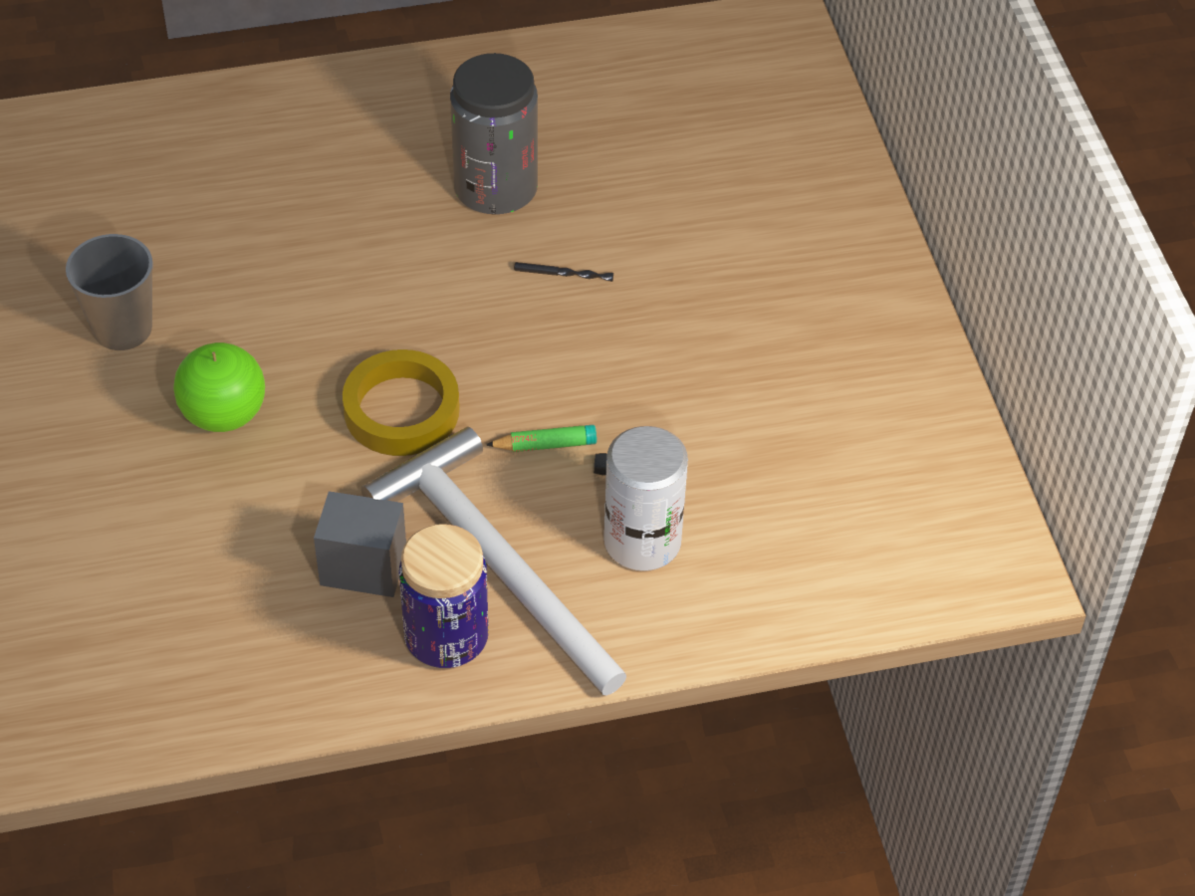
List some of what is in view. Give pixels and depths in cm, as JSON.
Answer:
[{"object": "marker", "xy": [547, 438], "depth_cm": 203.0}, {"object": "jar", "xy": [444, 595], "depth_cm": 181.7}]

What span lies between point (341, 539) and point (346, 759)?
179 mm

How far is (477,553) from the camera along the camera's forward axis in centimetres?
183.1

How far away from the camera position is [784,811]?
280.8 centimetres

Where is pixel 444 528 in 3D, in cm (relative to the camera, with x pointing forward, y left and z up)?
(184.5, 12.2, -6.4)

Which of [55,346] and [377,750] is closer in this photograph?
[377,750]

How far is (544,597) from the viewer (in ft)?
6.283

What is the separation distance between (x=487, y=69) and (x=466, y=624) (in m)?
0.565

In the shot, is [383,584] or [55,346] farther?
[55,346]

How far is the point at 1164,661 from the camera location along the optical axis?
2.952 m

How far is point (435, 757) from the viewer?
9.337ft

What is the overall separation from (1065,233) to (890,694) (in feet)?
2.924

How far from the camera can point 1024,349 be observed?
78.95 inches

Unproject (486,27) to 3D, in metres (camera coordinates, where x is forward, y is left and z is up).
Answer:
(3.664, 0.175, 0.665)

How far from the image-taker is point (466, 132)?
2137 millimetres

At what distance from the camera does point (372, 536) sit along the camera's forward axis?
1897 millimetres

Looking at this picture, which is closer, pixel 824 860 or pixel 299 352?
pixel 299 352

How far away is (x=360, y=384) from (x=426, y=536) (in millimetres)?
262
